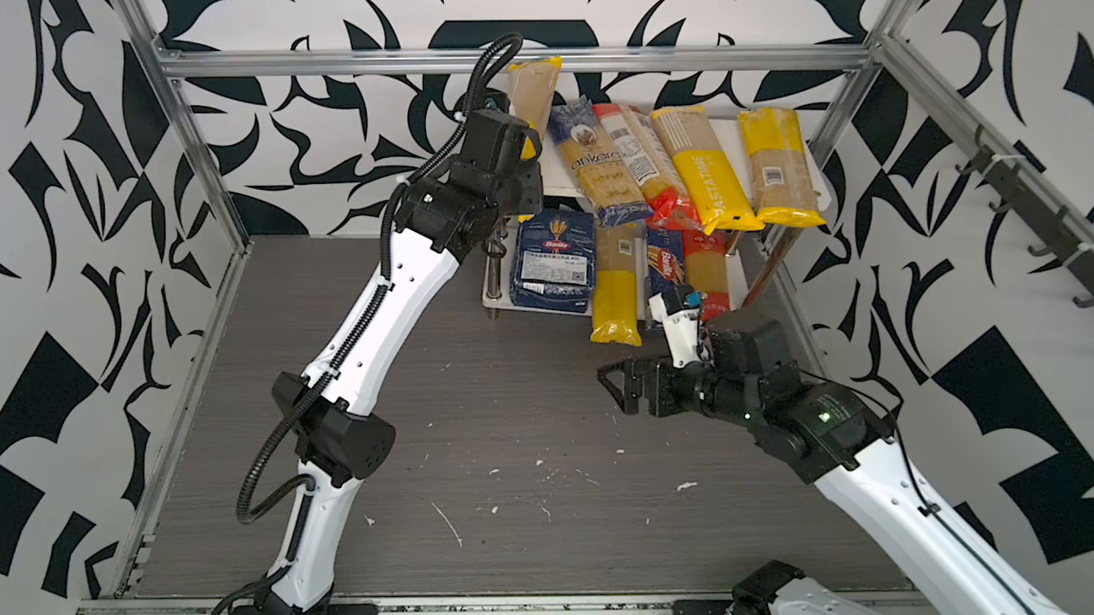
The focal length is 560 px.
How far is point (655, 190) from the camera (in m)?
0.766
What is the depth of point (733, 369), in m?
0.549
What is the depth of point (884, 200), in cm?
94.0
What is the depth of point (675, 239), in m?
1.103
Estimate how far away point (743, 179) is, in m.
0.829
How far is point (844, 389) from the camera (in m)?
0.511
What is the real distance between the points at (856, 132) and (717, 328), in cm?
72.1
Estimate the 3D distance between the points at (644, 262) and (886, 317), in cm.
40.1
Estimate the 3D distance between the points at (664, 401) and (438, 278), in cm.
29.4
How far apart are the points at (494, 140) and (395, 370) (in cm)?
25.0
